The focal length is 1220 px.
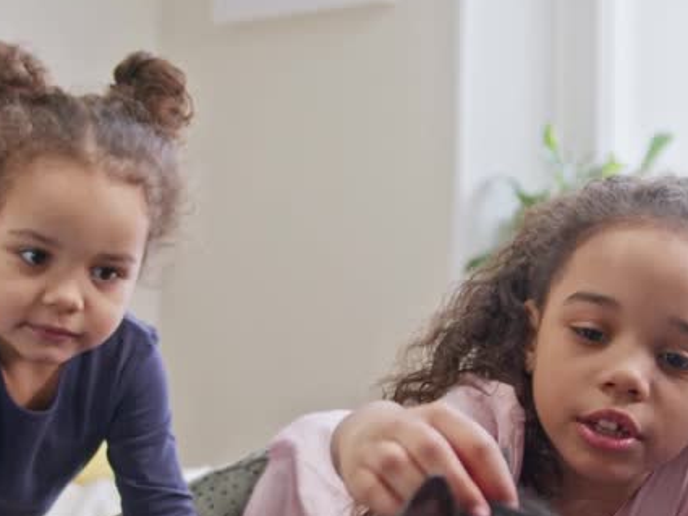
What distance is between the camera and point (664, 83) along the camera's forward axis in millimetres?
2622

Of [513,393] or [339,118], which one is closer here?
[513,393]

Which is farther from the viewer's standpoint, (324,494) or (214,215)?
(214,215)

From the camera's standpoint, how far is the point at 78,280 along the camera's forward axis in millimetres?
1051

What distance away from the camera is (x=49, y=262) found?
41.6 inches

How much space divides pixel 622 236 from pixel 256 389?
174cm

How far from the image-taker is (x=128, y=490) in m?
1.17

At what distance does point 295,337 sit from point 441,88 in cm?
62

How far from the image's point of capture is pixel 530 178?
8.38ft

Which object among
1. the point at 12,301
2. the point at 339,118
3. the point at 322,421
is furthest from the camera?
the point at 339,118

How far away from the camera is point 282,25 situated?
2.63m

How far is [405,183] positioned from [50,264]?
1.50 meters

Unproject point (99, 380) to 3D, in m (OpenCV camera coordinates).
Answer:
(-0.24, 0.12, 1.19)

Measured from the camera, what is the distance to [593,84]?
2.55 m

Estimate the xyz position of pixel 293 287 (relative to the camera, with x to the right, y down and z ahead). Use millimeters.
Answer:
(-108, 63, 2625)

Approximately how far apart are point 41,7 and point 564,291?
1.70m

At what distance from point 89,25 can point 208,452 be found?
3.16ft

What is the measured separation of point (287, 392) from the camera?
103 inches

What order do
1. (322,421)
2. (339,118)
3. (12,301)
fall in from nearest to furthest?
1. (12,301)
2. (322,421)
3. (339,118)

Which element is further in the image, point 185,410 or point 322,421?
point 185,410

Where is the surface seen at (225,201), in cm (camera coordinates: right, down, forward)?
(-26, -13, 271)

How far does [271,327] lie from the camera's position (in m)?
2.65

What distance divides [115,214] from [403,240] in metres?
1.47
